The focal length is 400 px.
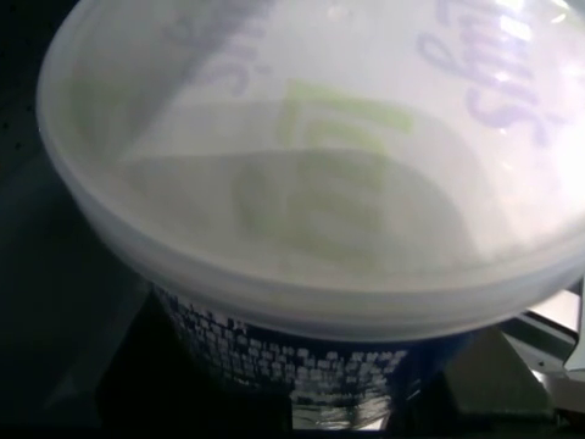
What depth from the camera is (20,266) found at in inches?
11.15

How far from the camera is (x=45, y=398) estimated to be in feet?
0.776

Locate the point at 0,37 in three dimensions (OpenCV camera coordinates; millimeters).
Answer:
(-217, -136, 282)

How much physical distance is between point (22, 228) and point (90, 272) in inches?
2.80

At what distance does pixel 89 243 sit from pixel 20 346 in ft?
0.281

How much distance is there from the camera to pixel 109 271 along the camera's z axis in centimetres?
29.0

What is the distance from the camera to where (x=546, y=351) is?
0.488 metres

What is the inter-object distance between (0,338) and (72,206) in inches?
4.37

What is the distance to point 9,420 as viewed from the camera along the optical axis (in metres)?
0.228

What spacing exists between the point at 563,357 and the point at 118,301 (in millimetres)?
495

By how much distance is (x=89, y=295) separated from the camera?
27.7cm

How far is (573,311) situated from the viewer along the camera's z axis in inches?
19.90

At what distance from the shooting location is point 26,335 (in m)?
0.258

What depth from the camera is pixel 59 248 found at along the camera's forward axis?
0.967 ft

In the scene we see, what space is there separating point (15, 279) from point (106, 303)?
0.072 m

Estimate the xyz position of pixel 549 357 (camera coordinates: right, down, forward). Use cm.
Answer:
(30.0, 16.3, 48.5)

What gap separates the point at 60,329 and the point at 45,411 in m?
0.052

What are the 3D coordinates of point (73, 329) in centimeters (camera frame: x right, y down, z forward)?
(-15.1, 7.6, 26.3)
